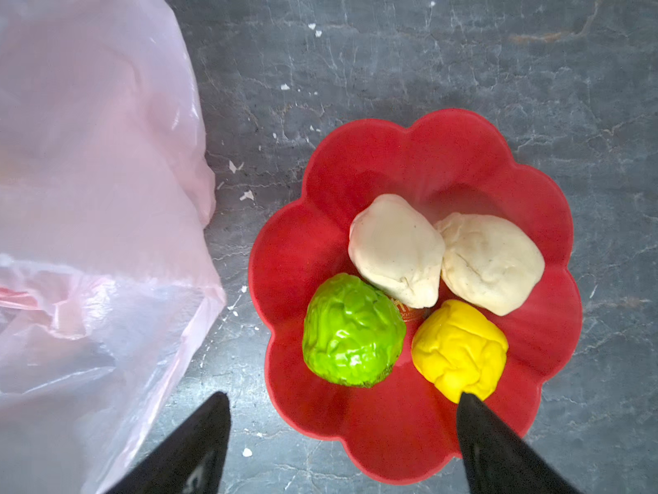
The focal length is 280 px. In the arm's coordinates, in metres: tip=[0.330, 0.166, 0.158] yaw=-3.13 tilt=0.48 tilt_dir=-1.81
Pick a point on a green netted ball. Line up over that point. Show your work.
Green netted ball: pixel (353, 332)
Where the gripper would land: (327, 331)
Offset right in the picture ≈ 0.015 m
Offset up in the picture ≈ 0.000 m
Picture right, in the arm's axes = (cos(yaw), sin(yaw)) = (cos(-3.13), sin(-3.13)) = (-1.000, -0.012)
Picture up, in the arm's axes = (-sin(yaw), cos(yaw)) = (0.012, -1.000)
Move = offset right × picture right + offset up × picture up = 0.015 × (-1.000, -0.012) + 0.000 × (0.012, -1.000) = (-0.015, 0.000) m
Target = tip + move = (0.330, 0.166) + (-0.015, 0.000) = (0.315, 0.166) m
Distance to move = √((-0.015)² + 0.000²) = 0.015 m
Already lined up (within 0.02 m)? 0.015 < 0.02, so yes
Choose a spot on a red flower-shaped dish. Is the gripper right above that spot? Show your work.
Red flower-shaped dish: pixel (417, 153)
Where the gripper would land: (327, 331)
Offset right in the picture ≈ 0.072 m
Offset up in the picture ≈ 0.117 m
Picture right, in the arm's axes = (cos(yaw), sin(yaw)) = (cos(-3.13), sin(-3.13)) = (-1.000, -0.012)
Picture up, in the arm's axes = (-sin(yaw), cos(yaw)) = (0.012, -1.000)
Move = offset right × picture right + offset up × picture up = 0.072 × (-1.000, -0.012) + 0.117 × (0.012, -1.000) = (-0.071, -0.118) m
Target = tip + move = (0.330, 0.166) + (-0.071, -0.118) = (0.259, 0.048) m
Distance to move = √((-0.071)² + (-0.118)²) = 0.138 m
Lined up (within 0.02 m)? 0.138 ≥ 0.02, so no
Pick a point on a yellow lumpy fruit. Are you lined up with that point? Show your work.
Yellow lumpy fruit: pixel (460, 348)
Where the gripper would land: (327, 331)
Offset right in the picture ≈ 0.096 m
Offset up in the picture ≈ -0.019 m
Picture right, in the arm's axes = (cos(yaw), sin(yaw)) = (cos(-3.13), sin(-3.13)) = (-1.000, -0.012)
Picture up, in the arm's axes = (-sin(yaw), cos(yaw)) = (0.012, -1.000)
Move = offset right × picture right + offset up × picture up = 0.096 × (-1.000, -0.012) + (-0.019) × (0.012, -1.000) = (-0.096, 0.018) m
Target = tip + move = (0.330, 0.166) + (-0.096, 0.018) = (0.234, 0.184) m
Distance to move = √((-0.096)² + 0.018²) = 0.098 m
Lined up (within 0.02 m)? 0.098 ≥ 0.02, so no
